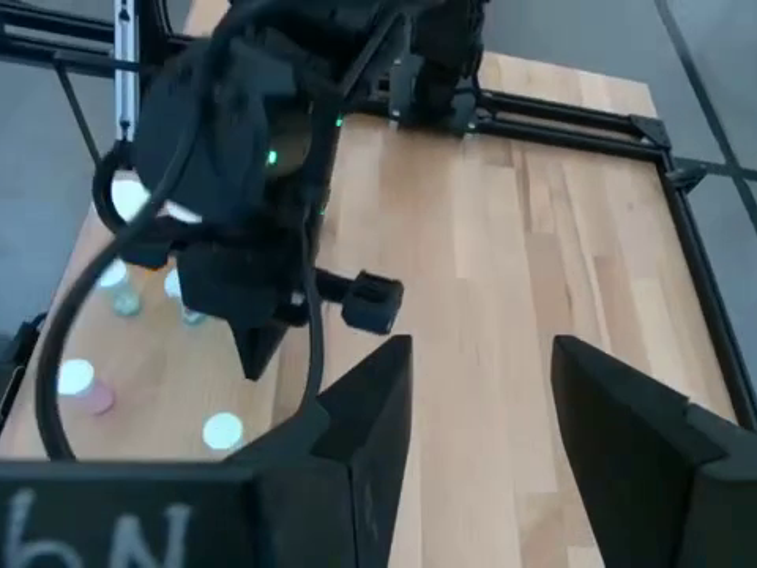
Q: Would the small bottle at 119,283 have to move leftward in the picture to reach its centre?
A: no
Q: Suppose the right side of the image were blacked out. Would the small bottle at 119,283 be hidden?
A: no
